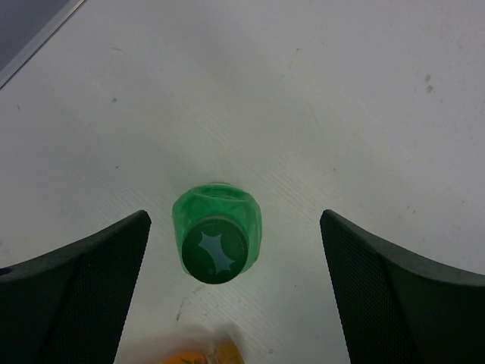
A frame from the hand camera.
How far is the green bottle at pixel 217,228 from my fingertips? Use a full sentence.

The green bottle at pixel 217,228 sits 0.9 in from the gripper's fingertips.

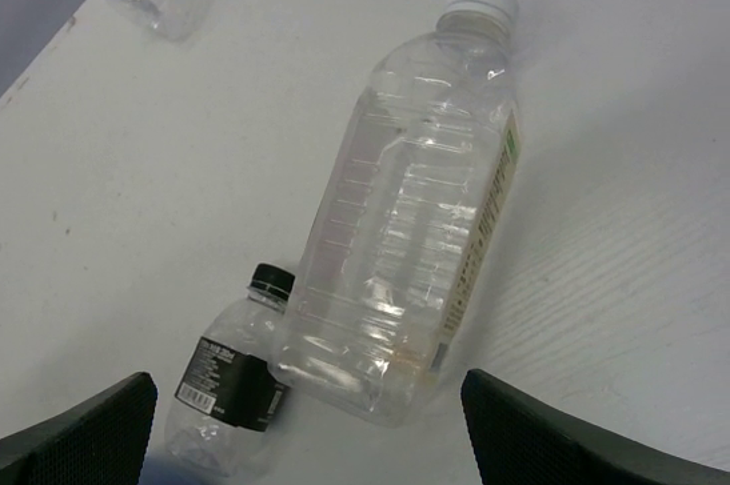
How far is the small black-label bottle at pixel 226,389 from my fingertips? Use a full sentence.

The small black-label bottle at pixel 226,389 sits 6.8 in from the gripper's fingertips.

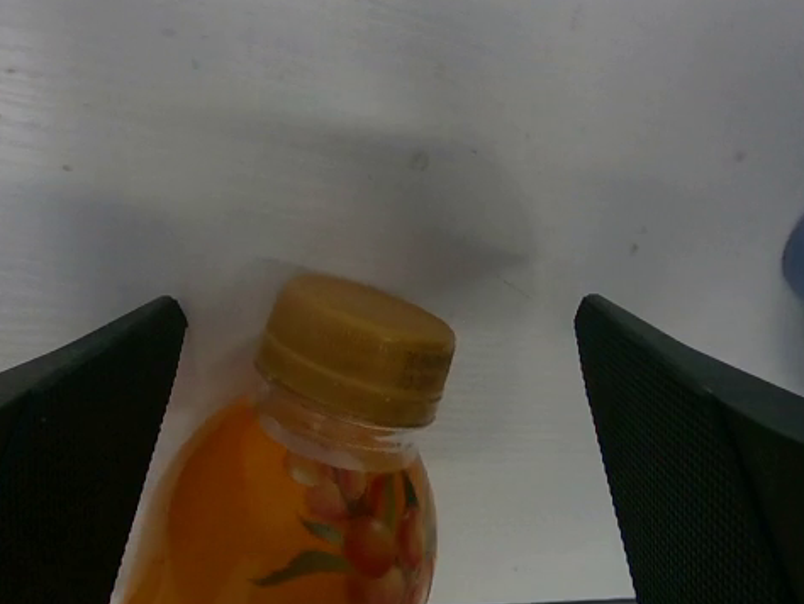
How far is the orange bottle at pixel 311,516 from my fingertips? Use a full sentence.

The orange bottle at pixel 311,516 sits 1.6 in from the gripper's fingertips.

